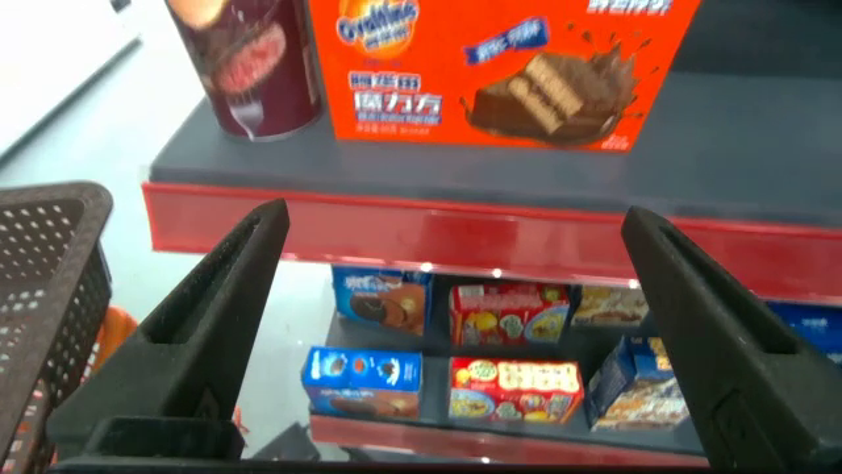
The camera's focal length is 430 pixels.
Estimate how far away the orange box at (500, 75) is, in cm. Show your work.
Actual span ≈ 16.8 cm
Edges: (324, 75), (665, 75)
Span in pixels = 665 - 324 = 341 px
Depth = focal length · actual span / span in pixels = 430 · 16.8 / 341 = 21.2 cm
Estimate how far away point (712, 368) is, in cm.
8.7
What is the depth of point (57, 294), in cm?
25.0
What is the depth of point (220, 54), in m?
0.221
